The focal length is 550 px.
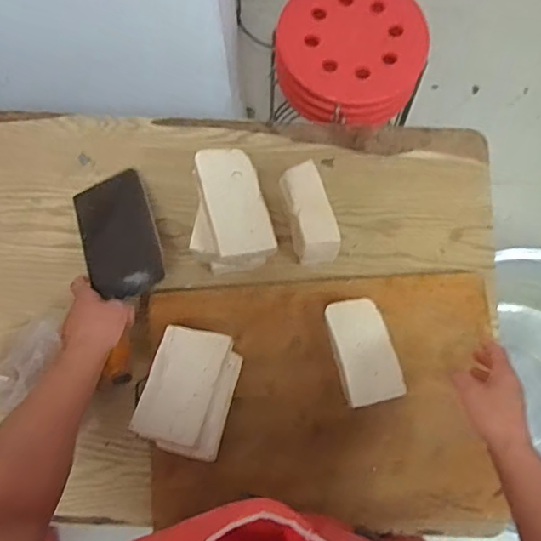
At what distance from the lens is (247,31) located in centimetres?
173.2

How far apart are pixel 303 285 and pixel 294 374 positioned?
126 mm

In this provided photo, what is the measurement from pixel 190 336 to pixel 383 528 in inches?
13.63

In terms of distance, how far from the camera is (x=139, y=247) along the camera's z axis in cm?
71.5

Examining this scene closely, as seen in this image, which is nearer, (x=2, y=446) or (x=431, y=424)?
(x=2, y=446)

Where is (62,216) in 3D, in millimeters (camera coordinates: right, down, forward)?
(-306, -78, 829)

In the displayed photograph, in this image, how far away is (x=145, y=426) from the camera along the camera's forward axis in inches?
24.73

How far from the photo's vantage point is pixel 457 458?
683mm

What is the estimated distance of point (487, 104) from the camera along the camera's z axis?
5.619ft

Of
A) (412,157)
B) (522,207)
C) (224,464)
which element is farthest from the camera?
(522,207)

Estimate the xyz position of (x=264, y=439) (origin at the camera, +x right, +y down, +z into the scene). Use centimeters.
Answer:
(-0.7, 21.9, 69.1)

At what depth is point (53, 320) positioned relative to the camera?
0.793 meters

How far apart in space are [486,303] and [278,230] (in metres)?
0.307

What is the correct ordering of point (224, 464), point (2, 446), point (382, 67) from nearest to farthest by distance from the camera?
point (2, 446), point (224, 464), point (382, 67)

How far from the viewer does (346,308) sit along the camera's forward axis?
0.699m

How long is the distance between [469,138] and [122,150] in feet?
1.716

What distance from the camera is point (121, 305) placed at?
2.118 feet

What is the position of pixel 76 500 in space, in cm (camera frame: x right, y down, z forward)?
(-24.8, 29.3, 68.1)

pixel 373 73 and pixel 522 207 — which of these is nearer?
pixel 373 73

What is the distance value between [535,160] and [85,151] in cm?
139.6

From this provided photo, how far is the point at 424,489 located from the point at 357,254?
334mm

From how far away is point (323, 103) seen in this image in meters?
1.137

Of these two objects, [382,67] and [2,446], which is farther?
[382,67]
